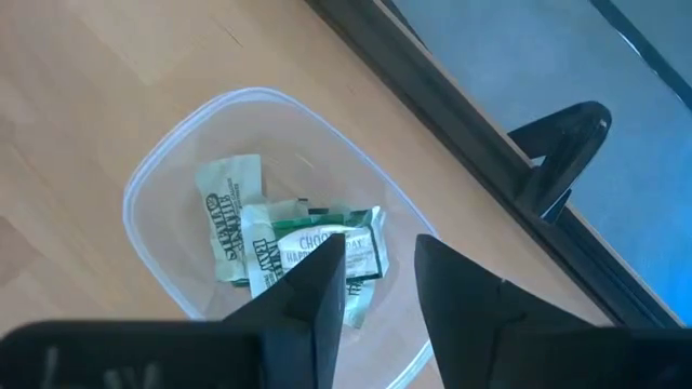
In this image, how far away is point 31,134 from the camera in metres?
0.174

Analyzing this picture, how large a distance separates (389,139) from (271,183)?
0.238 ft

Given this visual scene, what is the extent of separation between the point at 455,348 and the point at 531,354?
2.8 cm

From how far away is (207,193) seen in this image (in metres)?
0.174

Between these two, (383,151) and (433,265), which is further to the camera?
(383,151)

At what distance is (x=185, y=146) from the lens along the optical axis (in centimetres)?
18.6

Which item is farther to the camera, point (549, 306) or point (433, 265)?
point (433, 265)

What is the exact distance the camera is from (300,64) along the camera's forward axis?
20.0 cm

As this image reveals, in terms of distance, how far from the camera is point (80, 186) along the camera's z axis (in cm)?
17.5

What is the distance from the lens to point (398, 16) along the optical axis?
0.203 m

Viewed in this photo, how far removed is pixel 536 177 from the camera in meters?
0.197

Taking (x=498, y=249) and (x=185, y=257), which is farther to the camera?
(x=498, y=249)

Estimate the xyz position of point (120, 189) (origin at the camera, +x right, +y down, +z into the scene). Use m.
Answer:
(-0.115, -0.002, 0.178)

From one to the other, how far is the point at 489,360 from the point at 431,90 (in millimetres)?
162

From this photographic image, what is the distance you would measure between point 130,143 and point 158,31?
63mm

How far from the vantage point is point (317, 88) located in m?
0.200

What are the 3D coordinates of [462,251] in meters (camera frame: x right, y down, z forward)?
(0.070, 0.035, 0.210)
